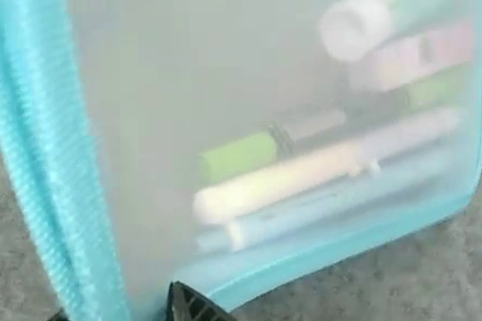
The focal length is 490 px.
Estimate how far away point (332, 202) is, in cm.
19.4
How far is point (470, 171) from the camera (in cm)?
21.6
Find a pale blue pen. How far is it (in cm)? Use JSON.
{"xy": [262, 226], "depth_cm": 18.3}
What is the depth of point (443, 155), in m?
0.206
